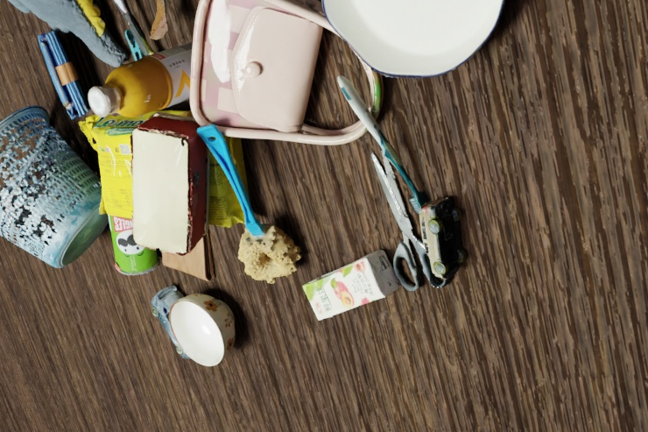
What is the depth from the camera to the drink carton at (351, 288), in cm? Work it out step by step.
Edge pixels: (310, 306), (392, 268)
Physical size across the line of sight: about 11.3 cm
Size in the image = sqrt((392 - 310)^2 + (306 - 268)^2) = 90 px
Focal length: about 800 px
Depth = focal length * physical size / size in the image = 800 * 11.3 / 90 = 100.4 cm
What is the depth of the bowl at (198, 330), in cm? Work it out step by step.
Edge pixels: (202, 293), (202, 365)
Physical size across the line of sight: about 10.9 cm
Size in the image = 365 - 293 = 72 px
Depth = focal length * physical size / size in the image = 800 * 10.9 / 72 = 121.1 cm
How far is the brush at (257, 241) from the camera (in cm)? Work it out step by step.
Edge pixels: (197, 130), (292, 273)
Physical size across the line of sight: about 22.0 cm
Size in the image = sqrt((292 - 197)^2 + (273 - 130)^2) = 172 px
Depth = focal length * physical size / size in the image = 800 * 22.0 / 172 = 102.3 cm
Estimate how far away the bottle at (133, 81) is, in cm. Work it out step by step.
Edge pixels: (88, 100), (190, 68)
Physical size across the line of sight: about 13.3 cm
Size in the image = sqrt((190 - 88)^2 + (100 - 68)^2) = 107 px
Depth = focal length * physical size / size in the image = 800 * 13.3 / 107 = 99.4 cm
